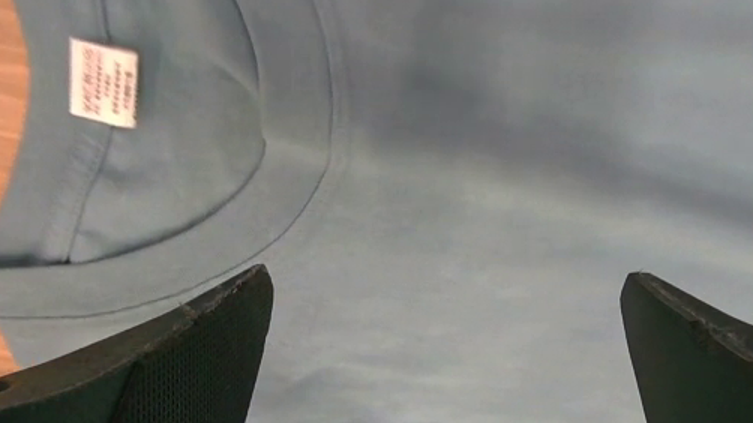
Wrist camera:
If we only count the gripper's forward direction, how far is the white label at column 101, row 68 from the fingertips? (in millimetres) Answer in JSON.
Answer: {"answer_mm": 79}
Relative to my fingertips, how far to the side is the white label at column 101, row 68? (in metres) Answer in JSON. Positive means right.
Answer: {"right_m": -0.116}
